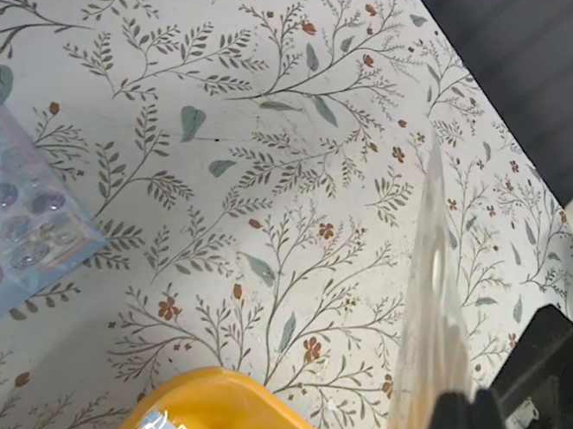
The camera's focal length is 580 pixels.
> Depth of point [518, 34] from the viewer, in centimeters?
around 68.1 centimeters
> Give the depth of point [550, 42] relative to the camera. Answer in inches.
around 25.9 inches
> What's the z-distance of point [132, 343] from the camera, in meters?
around 0.406 meters
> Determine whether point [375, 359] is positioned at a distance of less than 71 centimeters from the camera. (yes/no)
yes
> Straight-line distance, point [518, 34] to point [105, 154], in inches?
around 19.8 inches
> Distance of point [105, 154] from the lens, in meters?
around 0.436 meters
